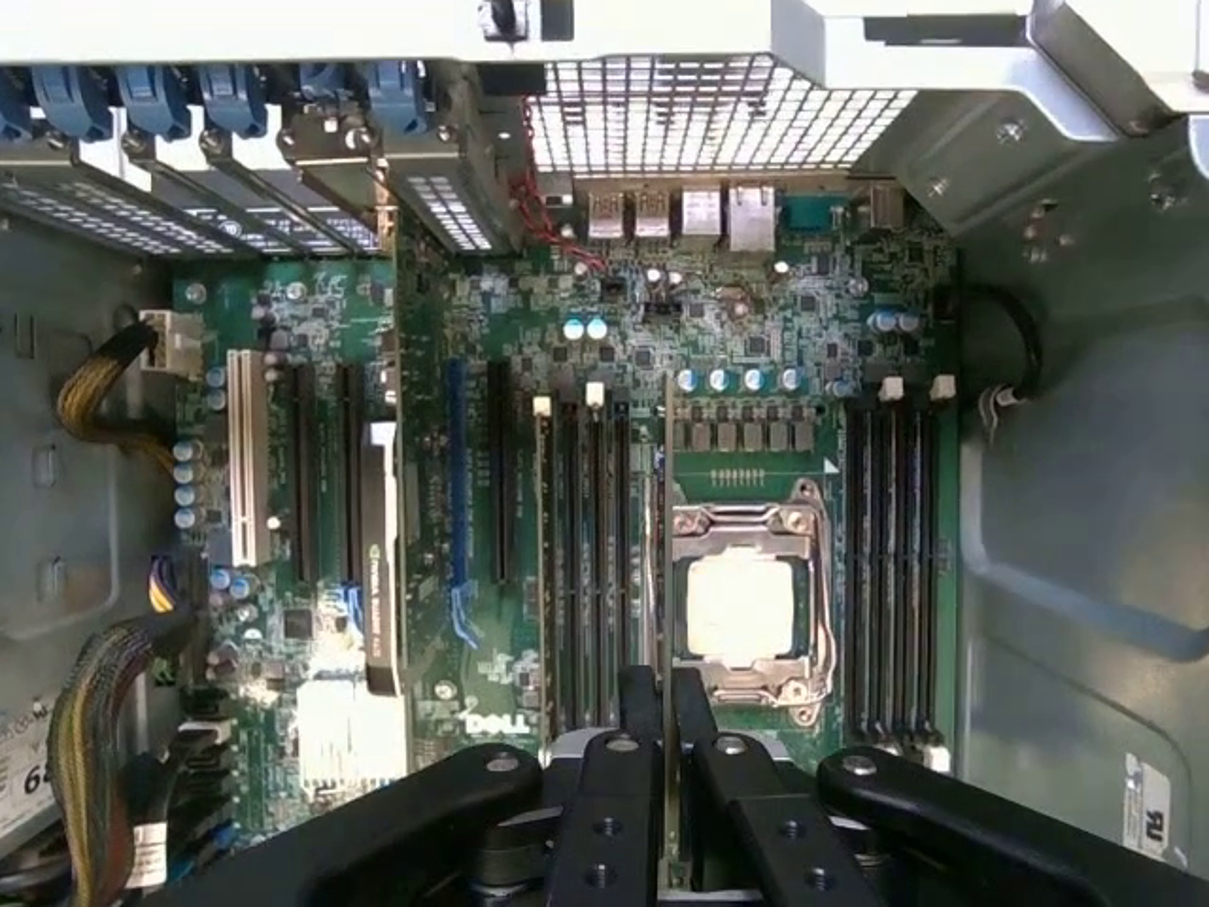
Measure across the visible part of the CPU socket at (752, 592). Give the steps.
True size ≈ 8.2 cm
Opposite edges: (749, 503), (758, 704)
Size in the image = sqrt((758 - 749)^2 + (704 - 503)^2) = 201 px
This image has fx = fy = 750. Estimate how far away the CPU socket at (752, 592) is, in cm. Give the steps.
Distance from the camera = focal length * true size / size in the image = 750 * 8.2 / 201 = 30.6 cm
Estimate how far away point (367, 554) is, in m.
0.237
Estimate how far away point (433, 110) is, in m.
0.191
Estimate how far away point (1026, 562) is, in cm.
25.8
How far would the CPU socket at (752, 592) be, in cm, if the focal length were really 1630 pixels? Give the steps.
Distance from the camera = focal length * true size / size in the image = 1630 * 8.2 / 201 = 66.5 cm
